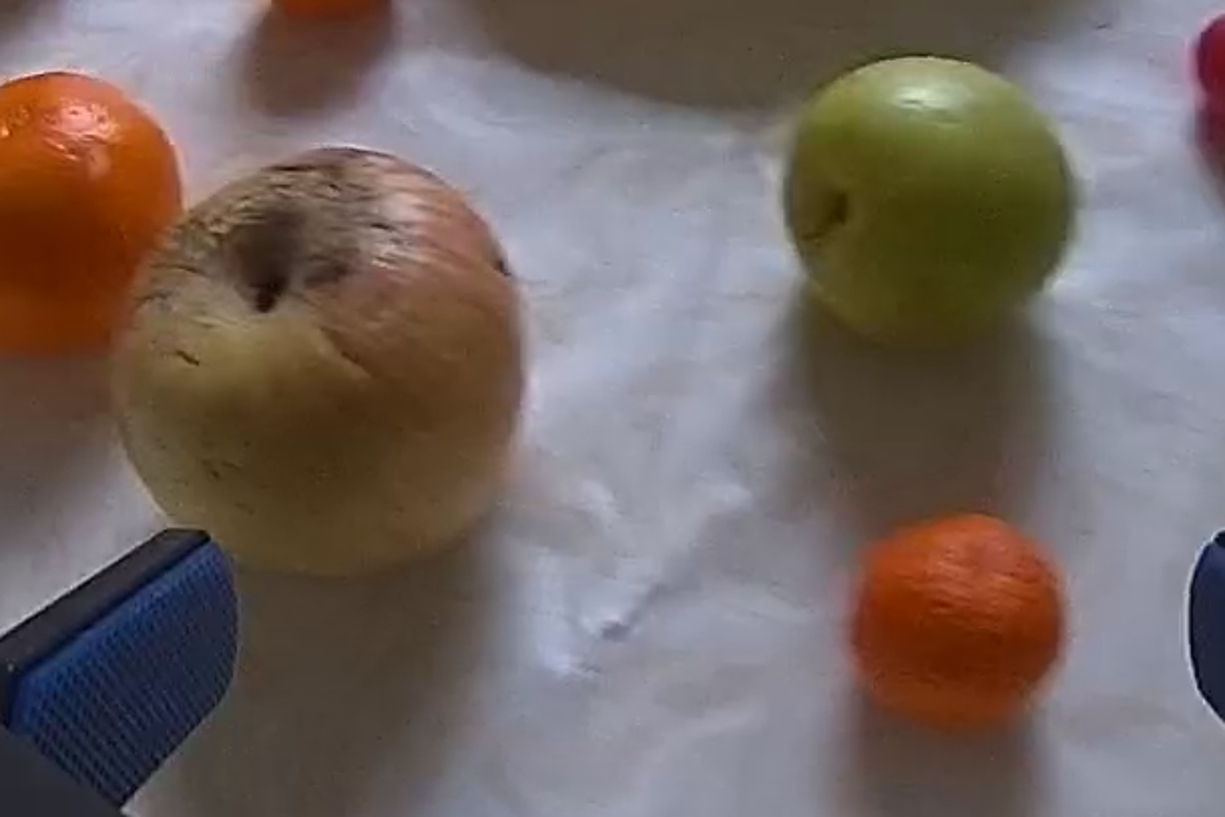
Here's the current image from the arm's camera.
Q: Using the tangerine seen at (954, 619) as the anchor, say whether the orange seen at (39, 201) is right or left of it in the image.
A: left
Q: To reach the tangerine seen at (954, 619) in this image, which way should the orange seen at (39, 201) go vertically?
A: down
Q: From this view, does the tangerine seen at (954, 619) appear narrower than 0.07 m?
A: Yes
